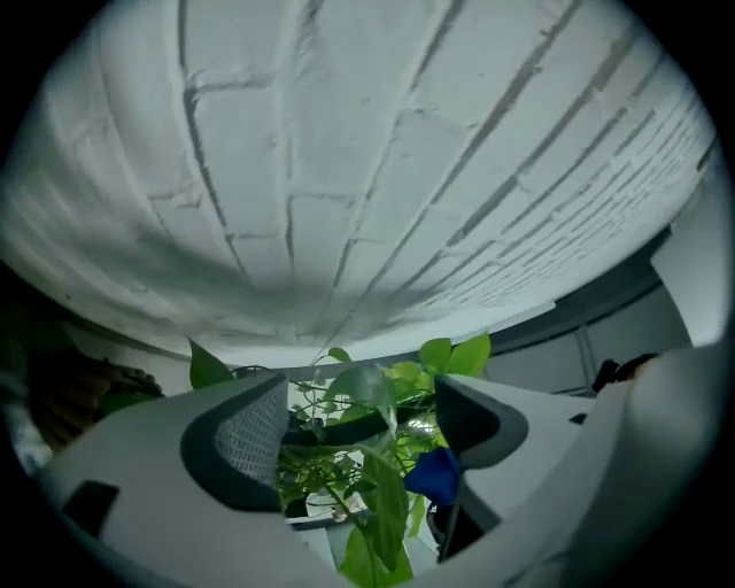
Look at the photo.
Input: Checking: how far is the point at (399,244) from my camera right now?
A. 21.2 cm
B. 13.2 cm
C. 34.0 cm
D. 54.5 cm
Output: A
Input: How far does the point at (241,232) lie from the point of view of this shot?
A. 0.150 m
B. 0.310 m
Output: A
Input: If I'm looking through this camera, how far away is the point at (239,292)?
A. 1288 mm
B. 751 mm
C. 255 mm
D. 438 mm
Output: C
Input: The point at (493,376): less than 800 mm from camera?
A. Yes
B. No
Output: B
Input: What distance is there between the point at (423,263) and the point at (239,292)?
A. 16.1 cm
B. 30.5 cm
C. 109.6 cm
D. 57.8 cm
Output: B
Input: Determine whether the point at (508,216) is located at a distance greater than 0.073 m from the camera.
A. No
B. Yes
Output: B
